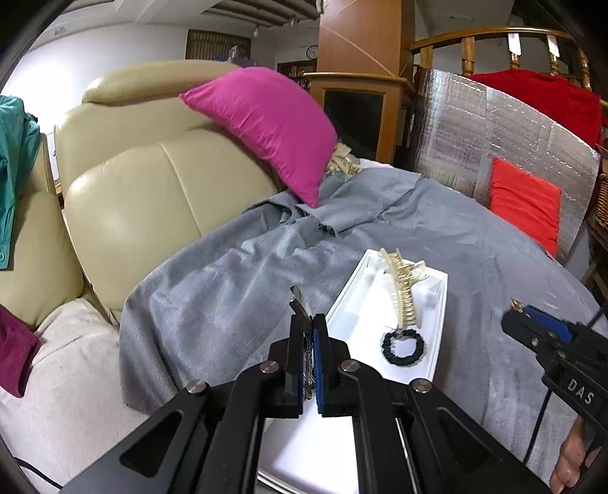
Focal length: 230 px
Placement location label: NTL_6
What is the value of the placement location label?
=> NTL_6
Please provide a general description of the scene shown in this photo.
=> The photo shows an indoor seating area with beige leather upholstery, colourful cushions and a large grey cloth spread over a surface. A white tray holding a few small items rests on the cloth, and the black jaws of a gripper extend into the foreground. Wooden furniture and a pale wall are visible in the background.
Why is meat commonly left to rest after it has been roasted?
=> Resting allows the juices to redistribute so that the meat remains moist when it is carved.
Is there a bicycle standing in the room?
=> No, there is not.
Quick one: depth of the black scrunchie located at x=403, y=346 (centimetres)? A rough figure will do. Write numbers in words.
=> twenty-six centimetres
